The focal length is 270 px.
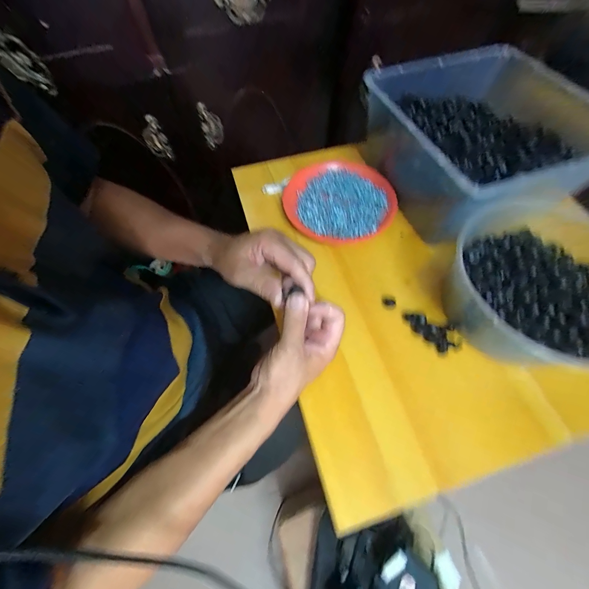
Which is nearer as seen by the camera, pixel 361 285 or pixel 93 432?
pixel 93 432

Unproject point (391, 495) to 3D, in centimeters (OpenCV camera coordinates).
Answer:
(11.0, 22.7, 30.9)

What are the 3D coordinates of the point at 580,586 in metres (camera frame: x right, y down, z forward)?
(0.691, 0.704, 0.660)

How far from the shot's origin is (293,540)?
0.504 m

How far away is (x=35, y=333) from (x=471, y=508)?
3.346 ft

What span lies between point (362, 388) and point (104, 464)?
292 millimetres

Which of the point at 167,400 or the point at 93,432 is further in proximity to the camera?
the point at 167,400

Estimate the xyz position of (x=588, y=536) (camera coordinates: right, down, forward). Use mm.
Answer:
(743, 611, 690)

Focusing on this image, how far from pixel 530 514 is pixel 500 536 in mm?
106

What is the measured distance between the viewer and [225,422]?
0.276 metres

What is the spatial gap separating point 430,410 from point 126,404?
13.71 inches

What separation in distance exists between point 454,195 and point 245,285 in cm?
30.2

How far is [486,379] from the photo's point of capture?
1.151 ft

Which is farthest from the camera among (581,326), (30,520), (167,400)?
(581,326)

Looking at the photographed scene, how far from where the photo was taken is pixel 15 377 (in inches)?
6.65

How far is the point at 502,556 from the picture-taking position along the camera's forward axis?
27.97 inches

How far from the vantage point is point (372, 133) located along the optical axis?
19.69 inches

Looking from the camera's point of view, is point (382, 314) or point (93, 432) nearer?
point (93, 432)

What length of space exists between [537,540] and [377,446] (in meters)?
0.792

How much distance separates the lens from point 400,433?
345 mm

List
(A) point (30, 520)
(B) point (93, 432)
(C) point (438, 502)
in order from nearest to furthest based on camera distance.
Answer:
(A) point (30, 520), (B) point (93, 432), (C) point (438, 502)

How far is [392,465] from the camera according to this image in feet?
1.072

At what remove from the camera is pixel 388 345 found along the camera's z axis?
1.280 feet
